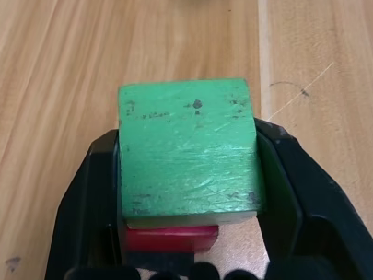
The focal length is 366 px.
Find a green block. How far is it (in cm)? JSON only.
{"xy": [187, 151], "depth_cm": 11.3}
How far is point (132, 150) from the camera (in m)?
0.11
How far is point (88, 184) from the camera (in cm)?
9.6
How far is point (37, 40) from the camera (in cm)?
24.4
